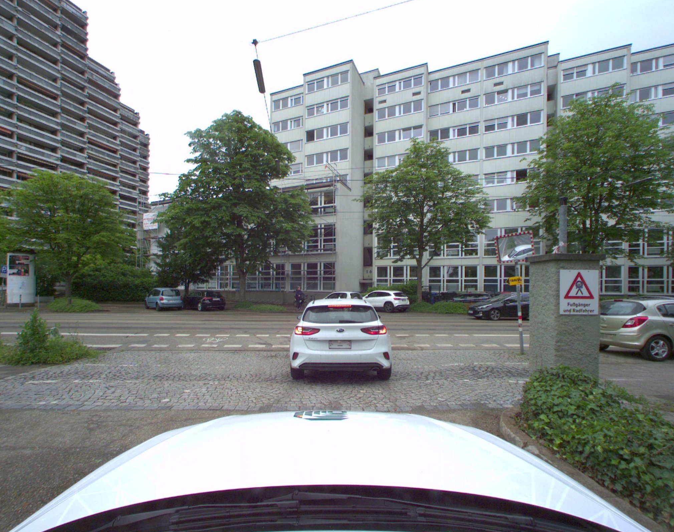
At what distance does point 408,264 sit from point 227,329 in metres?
26.6

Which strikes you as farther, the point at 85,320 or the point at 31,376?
the point at 85,320

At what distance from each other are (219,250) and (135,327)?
48.7 ft

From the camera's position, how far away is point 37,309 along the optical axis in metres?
6.69

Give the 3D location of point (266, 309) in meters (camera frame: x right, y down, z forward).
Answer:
(-4.80, 2.91, 21.27)

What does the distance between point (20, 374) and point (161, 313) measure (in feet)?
51.0

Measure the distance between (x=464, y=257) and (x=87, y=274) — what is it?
36591mm

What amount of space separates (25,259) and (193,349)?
23.1 m

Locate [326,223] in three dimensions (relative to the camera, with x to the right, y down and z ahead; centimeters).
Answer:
(-118, -410, 3218)

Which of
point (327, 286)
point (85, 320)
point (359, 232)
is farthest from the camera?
point (359, 232)

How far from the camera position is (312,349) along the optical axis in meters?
5.30

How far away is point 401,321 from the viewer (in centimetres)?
1644

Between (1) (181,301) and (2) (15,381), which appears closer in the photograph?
(2) (15,381)

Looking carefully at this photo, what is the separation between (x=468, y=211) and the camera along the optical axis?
2159cm

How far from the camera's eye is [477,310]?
1850 centimetres

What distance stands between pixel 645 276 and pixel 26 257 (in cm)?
5483

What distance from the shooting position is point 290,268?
33332 millimetres

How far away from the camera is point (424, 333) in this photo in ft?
39.5

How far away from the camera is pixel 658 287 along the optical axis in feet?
113

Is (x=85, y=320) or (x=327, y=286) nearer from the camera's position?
(x=85, y=320)

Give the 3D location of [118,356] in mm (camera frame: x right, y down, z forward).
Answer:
(-5436, 2222, 7581)

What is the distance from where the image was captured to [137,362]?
22.5 feet

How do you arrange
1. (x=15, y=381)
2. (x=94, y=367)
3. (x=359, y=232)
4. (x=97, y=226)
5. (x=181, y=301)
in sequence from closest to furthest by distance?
(x=15, y=381) < (x=94, y=367) < (x=181, y=301) < (x=97, y=226) < (x=359, y=232)
